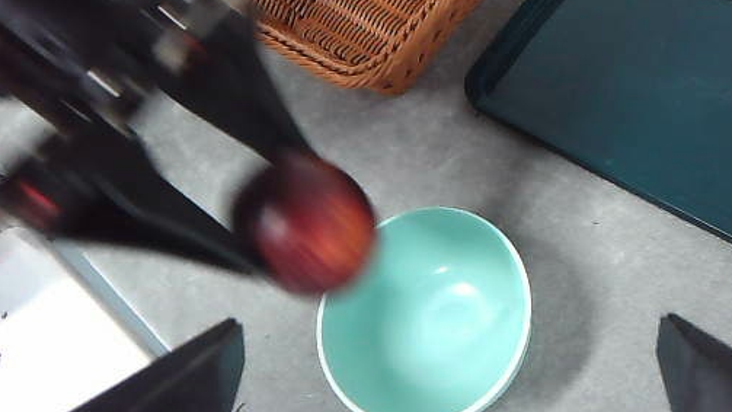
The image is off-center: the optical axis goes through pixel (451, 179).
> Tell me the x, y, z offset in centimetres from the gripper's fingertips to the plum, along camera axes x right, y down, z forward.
[-5.2, -1.4, 10.6]
